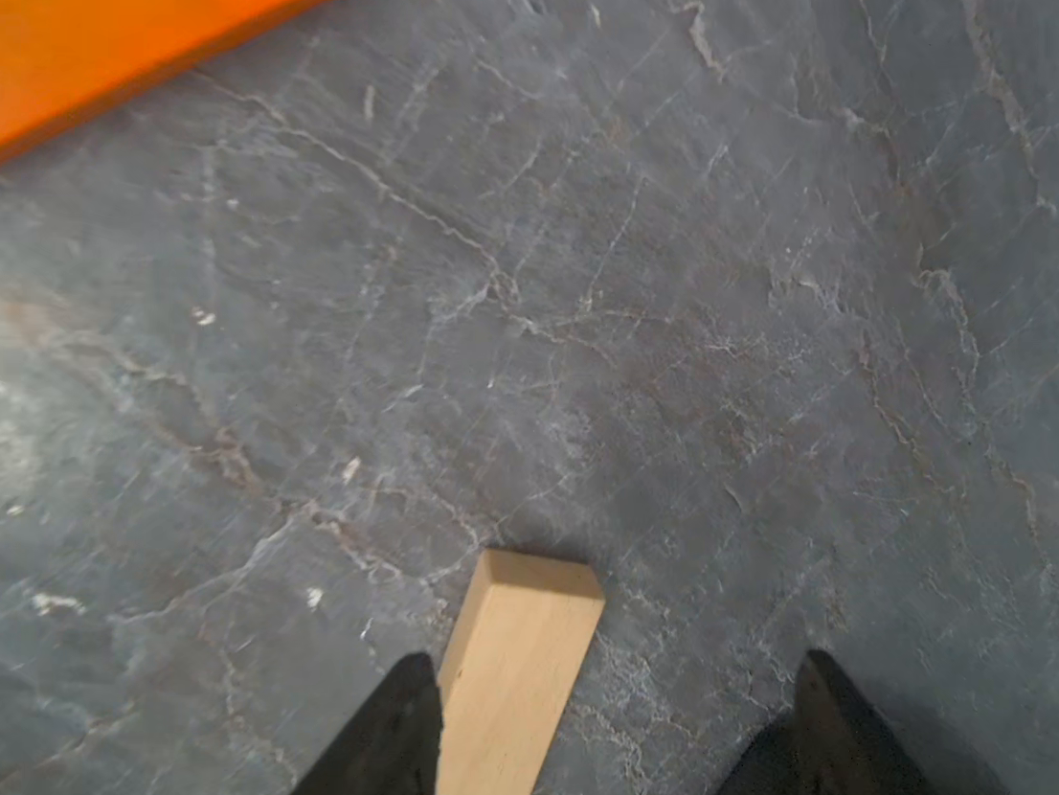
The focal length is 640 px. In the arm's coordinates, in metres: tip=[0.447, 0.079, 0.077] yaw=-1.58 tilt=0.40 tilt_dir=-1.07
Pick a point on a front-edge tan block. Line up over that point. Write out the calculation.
Front-edge tan block: pixel (534, 602)
Going straight down, the gripper lands at: (524, 485)
Gap right in the image ≈ -0.002 m
Gap up in the image ≈ -0.021 m
Image right, in the arm's axes = (cos(yaw), sin(yaw)) = (cos(-1.58), sin(-1.58)) = (-0.009, -1.000)
Image up, in the arm's axes = (-sin(yaw), cos(yaw)) = (1.000, -0.009)
Move = gap right × image right + gap up × image up = -0.002 × (-0.009, -1.000) + (-0.021) × (1.000, -0.009) = (-0.021, 0.002) m
New position = tip + move = (0.447, 0.079) + (-0.021, 0.002) = (0.426, 0.081) m
Length of the move = √((-0.021)² + 0.002²) = 0.021 m
Lined up already (within 0.02 m)? 0.021 ≥ 0.02, so no
